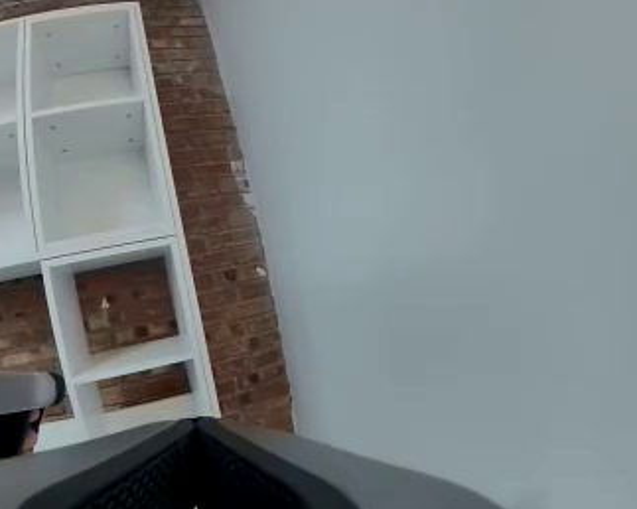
Is pixel (320,8) at a shallower depth than pixel (81,95)? Answer yes or no.
yes

Can you tell how far pixel (314,405) is from the camera?
85.6 centimetres

camera to pixel (476,352) distance pls
43.0 centimetres

